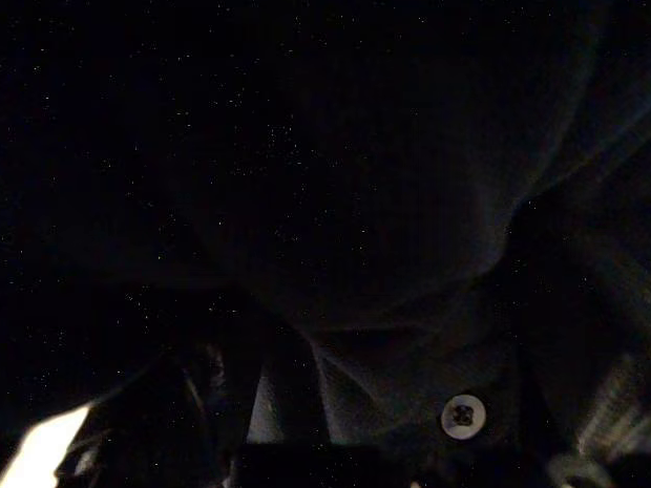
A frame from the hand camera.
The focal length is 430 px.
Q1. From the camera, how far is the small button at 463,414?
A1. Around 9.2 centimetres.

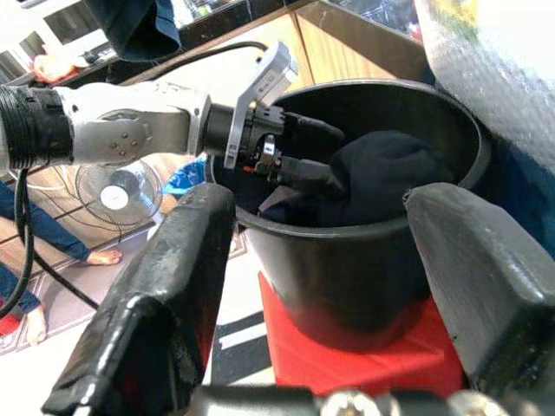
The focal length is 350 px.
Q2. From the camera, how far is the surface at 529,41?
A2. Around 21.2 centimetres.

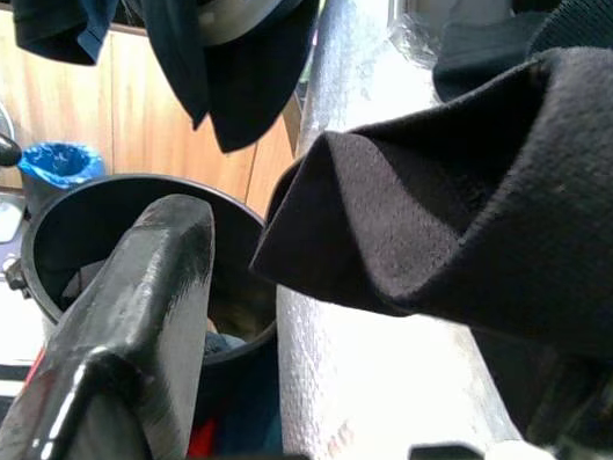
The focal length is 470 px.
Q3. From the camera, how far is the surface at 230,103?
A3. Around 40.8 centimetres.

